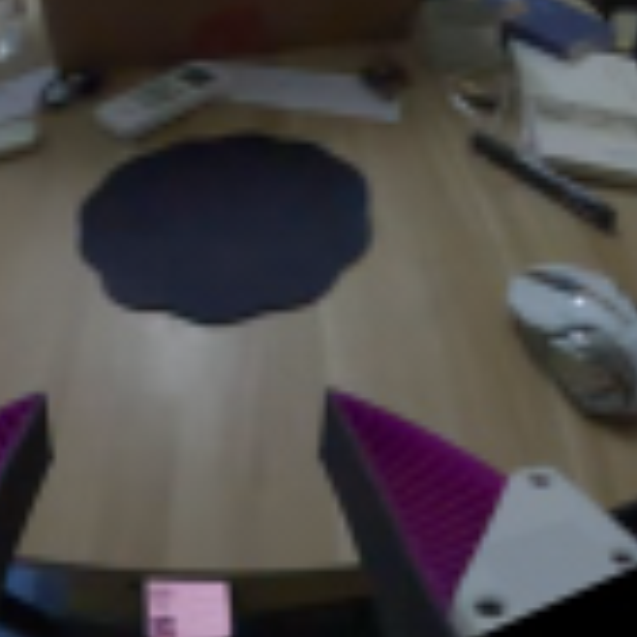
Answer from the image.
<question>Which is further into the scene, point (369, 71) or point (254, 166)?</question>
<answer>Looks like point (369, 71).</answer>
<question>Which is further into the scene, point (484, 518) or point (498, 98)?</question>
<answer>Looks like point (498, 98).</answer>
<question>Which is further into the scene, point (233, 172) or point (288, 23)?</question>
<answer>Looks like point (288, 23).</answer>
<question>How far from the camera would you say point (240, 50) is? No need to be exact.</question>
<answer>That's 59 centimetres.</answer>
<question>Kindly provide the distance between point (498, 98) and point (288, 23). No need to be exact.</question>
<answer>Approximately 24 centimetres.</answer>
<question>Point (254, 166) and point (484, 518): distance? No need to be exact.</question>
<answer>Around 41 centimetres, point to point.</answer>
